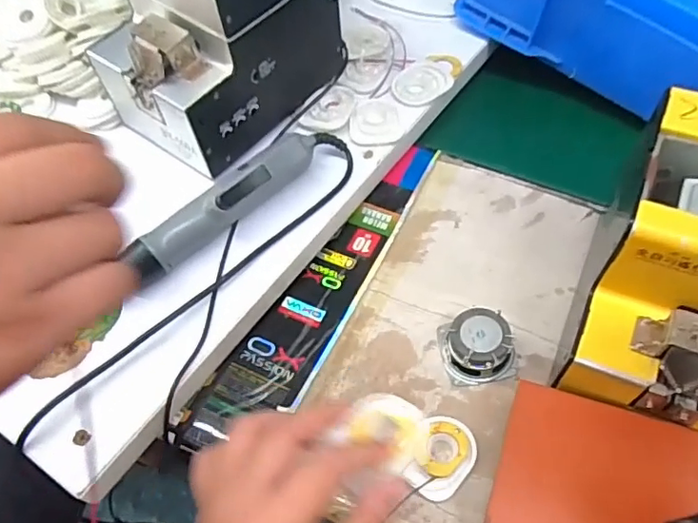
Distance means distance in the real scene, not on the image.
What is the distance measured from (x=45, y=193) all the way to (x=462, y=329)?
11.33 inches

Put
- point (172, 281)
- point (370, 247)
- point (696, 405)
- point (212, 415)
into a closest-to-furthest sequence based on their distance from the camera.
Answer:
point (696, 405) < point (212, 415) < point (172, 281) < point (370, 247)

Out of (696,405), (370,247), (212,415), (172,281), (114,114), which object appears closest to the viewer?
(696,405)

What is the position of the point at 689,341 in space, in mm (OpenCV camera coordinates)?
(197, 47, 305)

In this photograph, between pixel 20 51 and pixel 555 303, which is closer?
pixel 555 303

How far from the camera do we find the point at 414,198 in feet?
1.680

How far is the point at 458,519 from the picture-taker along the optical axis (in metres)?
0.350

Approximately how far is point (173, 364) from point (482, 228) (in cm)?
28.5

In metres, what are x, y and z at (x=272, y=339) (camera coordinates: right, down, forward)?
(-0.061, 0.065, 0.440)

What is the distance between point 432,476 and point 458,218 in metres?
0.234

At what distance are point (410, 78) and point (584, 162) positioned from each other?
0.216 meters

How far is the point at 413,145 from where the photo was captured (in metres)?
0.545

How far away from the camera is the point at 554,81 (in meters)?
0.607

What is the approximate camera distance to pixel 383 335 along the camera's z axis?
43.9 cm

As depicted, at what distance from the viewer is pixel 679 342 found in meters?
0.307

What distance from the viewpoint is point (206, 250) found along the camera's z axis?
45.7cm

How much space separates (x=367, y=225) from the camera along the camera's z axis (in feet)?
1.642

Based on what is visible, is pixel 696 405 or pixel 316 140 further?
pixel 316 140

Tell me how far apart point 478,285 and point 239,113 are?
24.9 centimetres

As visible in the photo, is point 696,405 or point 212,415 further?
point 212,415

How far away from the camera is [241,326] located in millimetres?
433

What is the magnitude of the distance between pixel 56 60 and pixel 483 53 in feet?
1.393

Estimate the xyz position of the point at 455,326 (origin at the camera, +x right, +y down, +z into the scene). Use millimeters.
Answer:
(82, 51, 410)
